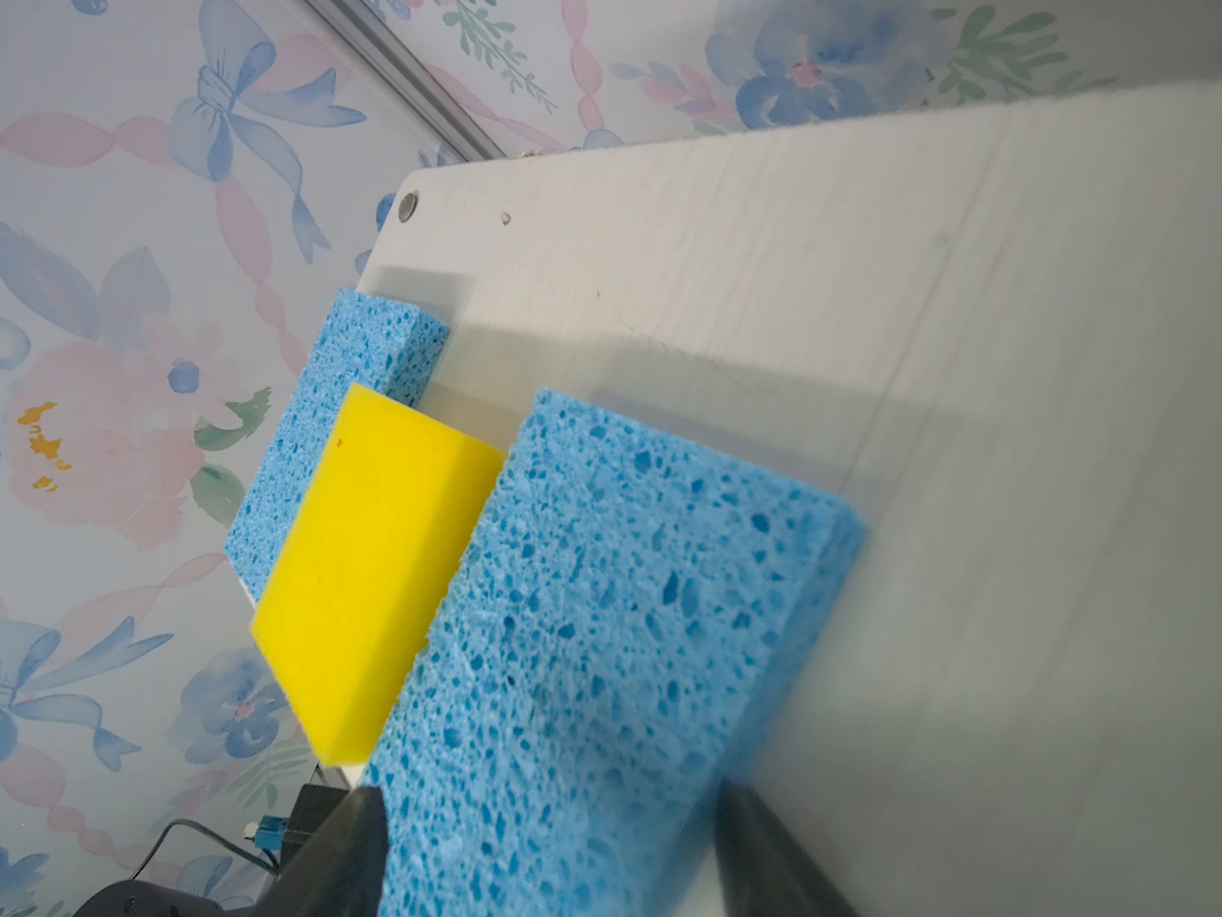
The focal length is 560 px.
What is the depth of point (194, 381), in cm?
55.0
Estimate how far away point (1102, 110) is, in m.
0.091
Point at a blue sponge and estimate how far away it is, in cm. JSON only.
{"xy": [645, 590], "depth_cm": 10.3}
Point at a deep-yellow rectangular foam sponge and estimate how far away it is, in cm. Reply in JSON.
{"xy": [369, 562], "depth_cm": 15.0}
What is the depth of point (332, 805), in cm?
28.8
